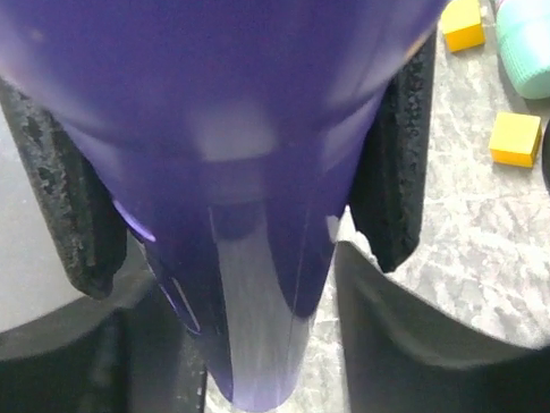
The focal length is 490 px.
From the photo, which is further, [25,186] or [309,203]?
[25,186]

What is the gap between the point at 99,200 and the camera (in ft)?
0.215

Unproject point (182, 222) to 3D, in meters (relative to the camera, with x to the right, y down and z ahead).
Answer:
(-0.012, 0.002, 0.066)

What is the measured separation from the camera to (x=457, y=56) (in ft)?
1.178

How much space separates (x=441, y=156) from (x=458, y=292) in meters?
0.095

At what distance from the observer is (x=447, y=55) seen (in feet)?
1.192

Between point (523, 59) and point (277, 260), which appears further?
point (523, 59)

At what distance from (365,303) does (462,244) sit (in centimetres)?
24.8

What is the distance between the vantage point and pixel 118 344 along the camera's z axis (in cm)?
8.4

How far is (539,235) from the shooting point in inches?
11.80

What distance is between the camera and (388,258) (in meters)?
0.073

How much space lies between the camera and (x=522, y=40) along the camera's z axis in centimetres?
29.8

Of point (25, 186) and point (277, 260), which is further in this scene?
point (25, 186)

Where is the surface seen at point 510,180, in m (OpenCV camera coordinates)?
(0.153, -0.017, 0.317)

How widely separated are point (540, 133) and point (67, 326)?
30.0 cm

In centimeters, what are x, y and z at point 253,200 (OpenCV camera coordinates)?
(-0.3, -0.1, 6.2)

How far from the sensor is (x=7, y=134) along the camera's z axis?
62.3cm

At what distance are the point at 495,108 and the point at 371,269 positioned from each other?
26.9 cm

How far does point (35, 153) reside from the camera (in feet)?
0.195

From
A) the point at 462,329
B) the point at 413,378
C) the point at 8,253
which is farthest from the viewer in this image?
the point at 8,253

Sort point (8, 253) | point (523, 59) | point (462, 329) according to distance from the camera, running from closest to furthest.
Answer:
1. point (462, 329)
2. point (523, 59)
3. point (8, 253)

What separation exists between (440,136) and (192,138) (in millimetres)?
327
